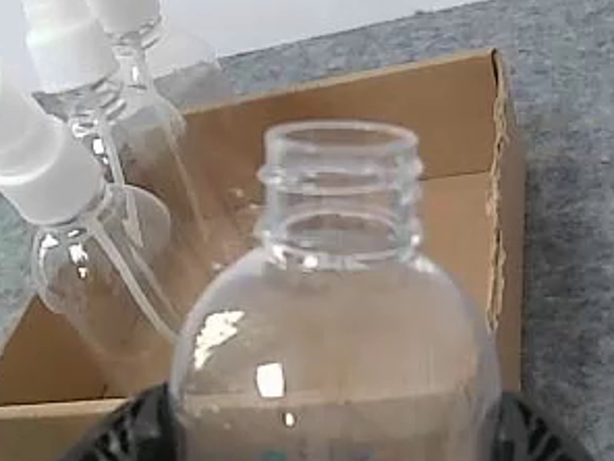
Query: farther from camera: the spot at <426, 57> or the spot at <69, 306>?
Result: spot at <426, 57>
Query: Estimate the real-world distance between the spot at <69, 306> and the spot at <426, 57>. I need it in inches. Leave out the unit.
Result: 9.9
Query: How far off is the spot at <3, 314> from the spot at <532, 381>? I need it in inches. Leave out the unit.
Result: 9.3
